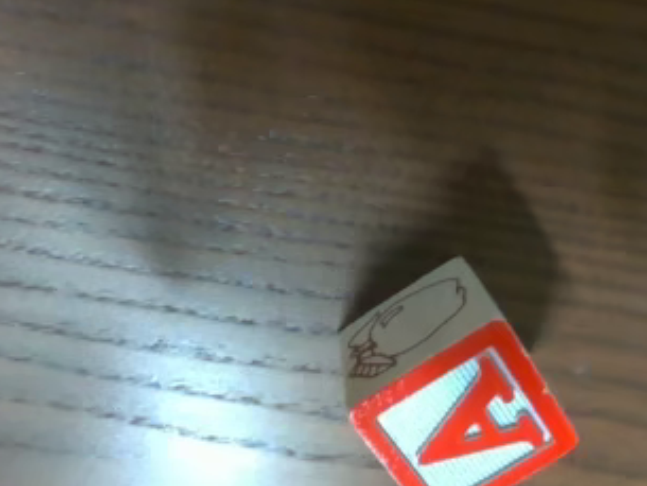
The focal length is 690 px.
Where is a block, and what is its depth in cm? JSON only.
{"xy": [461, 421], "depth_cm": 11.4}
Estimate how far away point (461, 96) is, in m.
0.124
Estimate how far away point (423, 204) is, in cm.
13.0
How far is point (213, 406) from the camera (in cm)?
14.2
